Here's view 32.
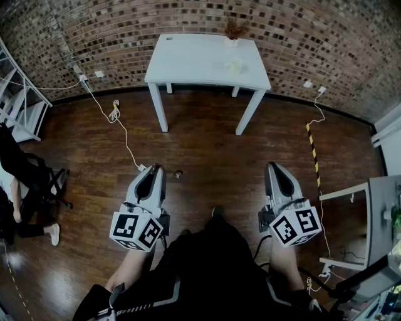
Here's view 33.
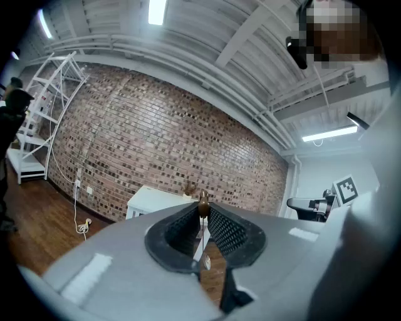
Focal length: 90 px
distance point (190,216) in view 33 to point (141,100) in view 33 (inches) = 63.9
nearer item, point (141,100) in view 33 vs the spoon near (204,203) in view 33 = spoon near (204,203) in view 33
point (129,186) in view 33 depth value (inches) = 40.3
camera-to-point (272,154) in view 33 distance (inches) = 89.3
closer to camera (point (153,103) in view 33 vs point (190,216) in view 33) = point (190,216) in view 33
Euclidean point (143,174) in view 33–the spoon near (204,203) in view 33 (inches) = 50.2
